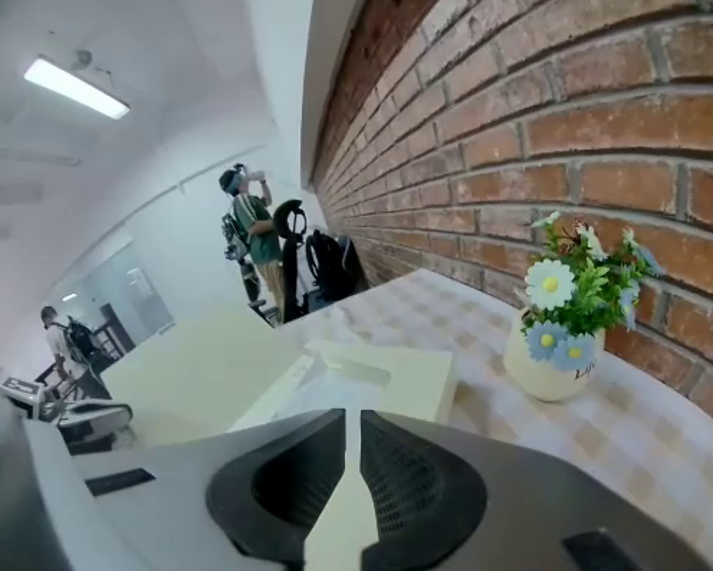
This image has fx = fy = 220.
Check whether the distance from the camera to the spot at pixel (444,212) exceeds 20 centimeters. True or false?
true
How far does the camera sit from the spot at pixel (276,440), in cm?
6.7 centimeters or so.
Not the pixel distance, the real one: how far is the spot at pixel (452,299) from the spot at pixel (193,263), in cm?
I get 315.6 centimeters.
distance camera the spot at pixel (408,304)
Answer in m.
About 0.499 meters.
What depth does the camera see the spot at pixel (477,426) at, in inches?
7.6 inches.
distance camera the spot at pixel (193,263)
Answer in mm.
Approximately 2511 millimeters.
